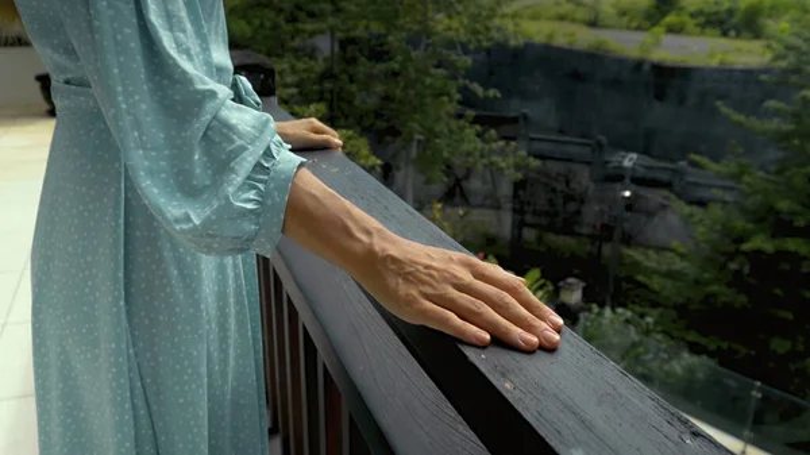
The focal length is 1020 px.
Please tell me the depth of the ruffled cuff as seen from the camera. Answer in cm. -> 94.5 centimetres
